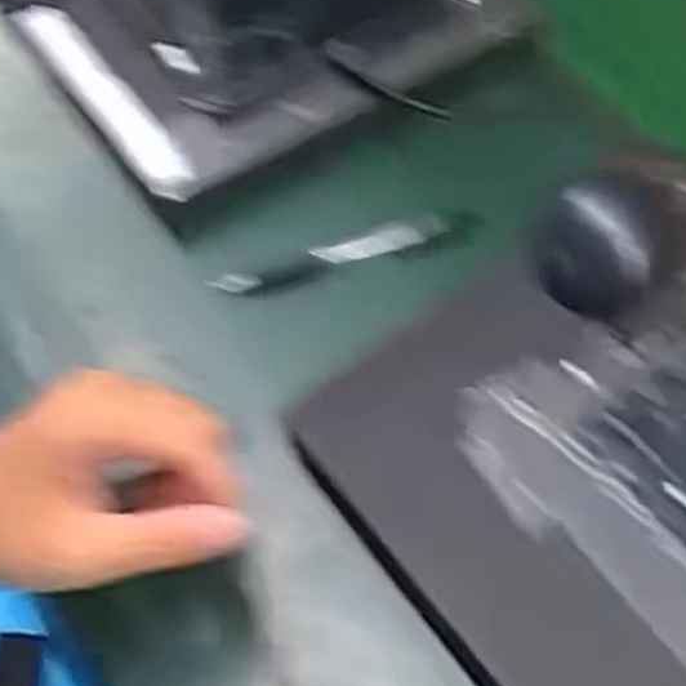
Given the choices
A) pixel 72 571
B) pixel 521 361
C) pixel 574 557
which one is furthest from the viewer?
pixel 521 361

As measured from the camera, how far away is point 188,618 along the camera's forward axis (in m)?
0.413

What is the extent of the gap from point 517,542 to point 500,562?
0.43 inches

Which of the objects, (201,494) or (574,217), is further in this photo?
(574,217)

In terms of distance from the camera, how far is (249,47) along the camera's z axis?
0.546 meters

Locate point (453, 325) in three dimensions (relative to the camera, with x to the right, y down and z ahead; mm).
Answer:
(52, -8, 461)

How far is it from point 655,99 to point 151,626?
425mm

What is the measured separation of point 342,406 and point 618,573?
5.43 inches

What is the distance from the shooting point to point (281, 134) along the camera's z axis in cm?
52.2

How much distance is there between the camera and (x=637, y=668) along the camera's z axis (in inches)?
14.70

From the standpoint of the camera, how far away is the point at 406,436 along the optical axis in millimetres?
430

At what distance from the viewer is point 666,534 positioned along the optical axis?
39.8cm

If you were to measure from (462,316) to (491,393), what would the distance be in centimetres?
5.0

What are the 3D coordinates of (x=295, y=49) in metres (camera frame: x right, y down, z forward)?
(-0.026, -0.164, 0.537)

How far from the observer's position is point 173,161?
0.510m

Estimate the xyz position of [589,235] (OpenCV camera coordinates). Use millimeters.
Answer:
(118, -52, 462)

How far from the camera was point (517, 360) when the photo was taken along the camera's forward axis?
17.33 inches

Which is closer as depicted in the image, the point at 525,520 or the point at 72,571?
the point at 72,571

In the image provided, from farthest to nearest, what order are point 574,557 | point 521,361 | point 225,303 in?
point 225,303, point 521,361, point 574,557

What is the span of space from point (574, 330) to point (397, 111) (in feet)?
0.530

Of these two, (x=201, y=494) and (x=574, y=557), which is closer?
(x=201, y=494)

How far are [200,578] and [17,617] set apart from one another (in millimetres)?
210

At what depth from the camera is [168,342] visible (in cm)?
48.0
